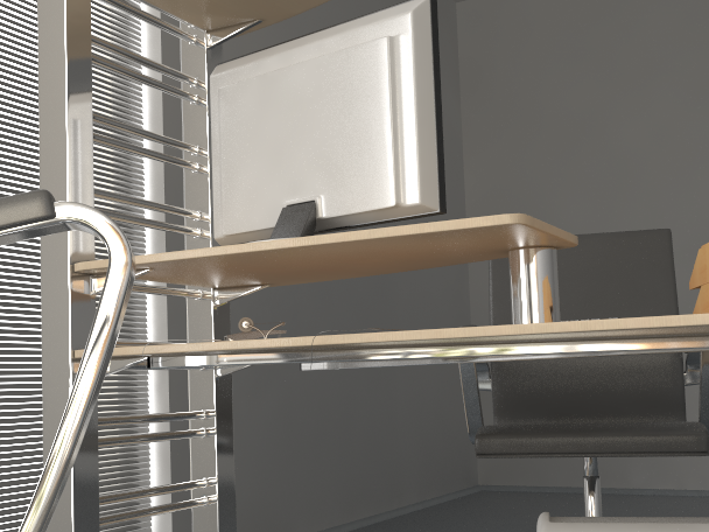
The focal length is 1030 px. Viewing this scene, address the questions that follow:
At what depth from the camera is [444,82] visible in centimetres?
626

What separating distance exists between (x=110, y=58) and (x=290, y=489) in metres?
1.86

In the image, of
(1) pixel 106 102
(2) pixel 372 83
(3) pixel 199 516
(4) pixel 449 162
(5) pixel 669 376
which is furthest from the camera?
(4) pixel 449 162

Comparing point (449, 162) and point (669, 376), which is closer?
point (669, 376)

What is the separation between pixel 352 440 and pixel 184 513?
1355 mm

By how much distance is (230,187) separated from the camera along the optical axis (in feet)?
6.50

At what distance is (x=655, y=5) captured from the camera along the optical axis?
6.02m

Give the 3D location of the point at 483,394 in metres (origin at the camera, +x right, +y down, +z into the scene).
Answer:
(0.77, 0.77, 6.26)

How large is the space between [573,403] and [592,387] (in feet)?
0.21

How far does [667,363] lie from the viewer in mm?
2716

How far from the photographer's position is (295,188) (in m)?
1.88

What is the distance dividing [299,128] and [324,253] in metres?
0.27

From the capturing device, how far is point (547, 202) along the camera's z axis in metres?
6.19

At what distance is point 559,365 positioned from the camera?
277 cm

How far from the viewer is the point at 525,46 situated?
6.34 meters

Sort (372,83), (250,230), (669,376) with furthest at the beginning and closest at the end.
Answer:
(669,376) → (250,230) → (372,83)

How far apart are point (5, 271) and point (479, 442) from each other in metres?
1.50

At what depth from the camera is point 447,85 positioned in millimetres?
6291

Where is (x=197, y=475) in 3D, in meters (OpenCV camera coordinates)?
(-0.35, 0.46, 2.25)

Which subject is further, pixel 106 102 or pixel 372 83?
pixel 106 102

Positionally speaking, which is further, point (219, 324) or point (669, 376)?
point (669, 376)

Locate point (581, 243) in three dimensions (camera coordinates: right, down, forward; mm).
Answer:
(618, -61, 2899)

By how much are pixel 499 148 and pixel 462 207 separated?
0.41m
